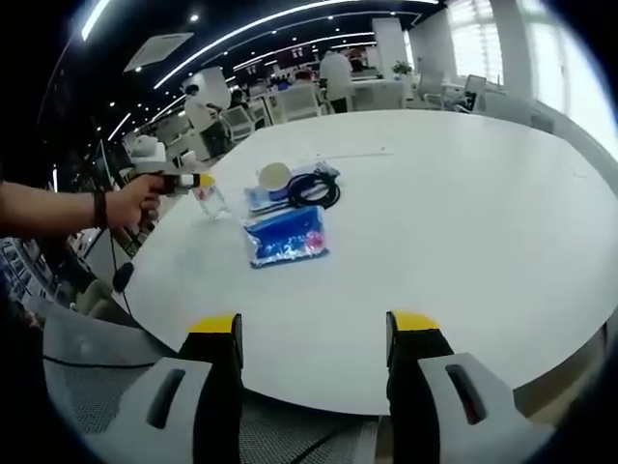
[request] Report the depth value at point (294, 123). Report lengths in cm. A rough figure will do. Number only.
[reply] 101
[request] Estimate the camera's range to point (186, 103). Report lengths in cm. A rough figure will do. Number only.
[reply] 267
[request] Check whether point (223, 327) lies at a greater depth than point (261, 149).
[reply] nope
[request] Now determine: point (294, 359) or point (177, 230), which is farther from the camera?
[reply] point (177, 230)
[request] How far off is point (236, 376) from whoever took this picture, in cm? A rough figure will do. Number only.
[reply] 6
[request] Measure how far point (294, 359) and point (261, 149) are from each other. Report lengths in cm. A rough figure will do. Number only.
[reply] 78
